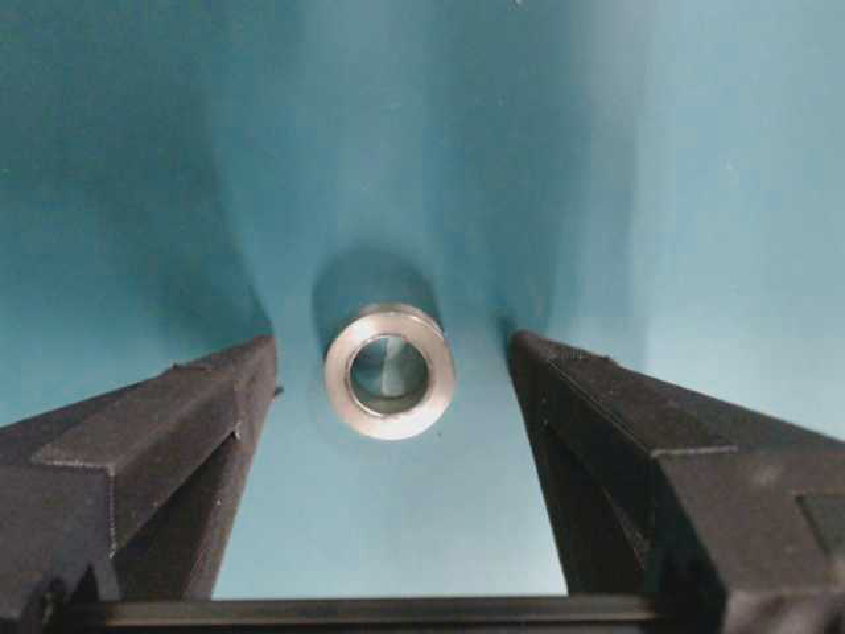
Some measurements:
Looking at the picture, what's the actual width of the small silvery metal washer?
~2.3 centimeters
